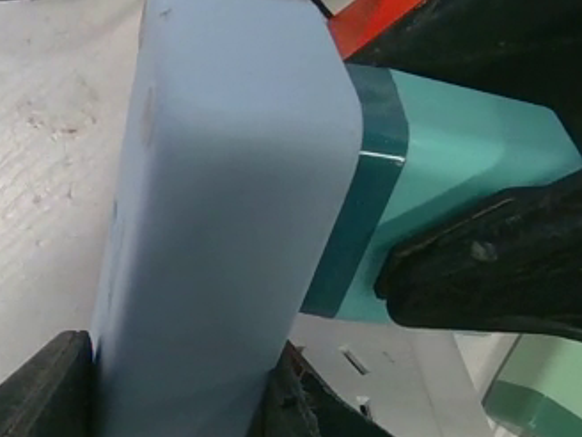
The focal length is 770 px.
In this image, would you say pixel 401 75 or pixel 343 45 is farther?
pixel 343 45

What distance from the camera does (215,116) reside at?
0.096 metres

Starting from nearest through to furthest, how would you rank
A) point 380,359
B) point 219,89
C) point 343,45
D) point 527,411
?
point 219,89 → point 380,359 → point 343,45 → point 527,411

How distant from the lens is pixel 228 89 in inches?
3.85

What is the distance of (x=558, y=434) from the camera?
0.861ft

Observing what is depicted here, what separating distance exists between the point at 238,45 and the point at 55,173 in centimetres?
14.5

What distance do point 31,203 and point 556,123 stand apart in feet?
0.523

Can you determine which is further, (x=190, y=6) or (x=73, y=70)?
(x=73, y=70)

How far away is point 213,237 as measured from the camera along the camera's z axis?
104 mm

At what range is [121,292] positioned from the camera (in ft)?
0.355

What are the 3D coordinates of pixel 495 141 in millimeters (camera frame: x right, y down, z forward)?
(31, -12, 124)

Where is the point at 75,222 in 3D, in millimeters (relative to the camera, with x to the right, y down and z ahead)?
(-68, 1, 237)

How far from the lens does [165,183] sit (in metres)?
0.097

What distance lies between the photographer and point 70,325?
0.236 m

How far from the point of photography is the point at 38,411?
98mm

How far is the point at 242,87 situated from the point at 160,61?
12 millimetres

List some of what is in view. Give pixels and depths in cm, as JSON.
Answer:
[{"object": "flat light-blue socket", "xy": [219, 219], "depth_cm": 10.2}, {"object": "teal plug", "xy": [448, 173], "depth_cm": 11.9}]
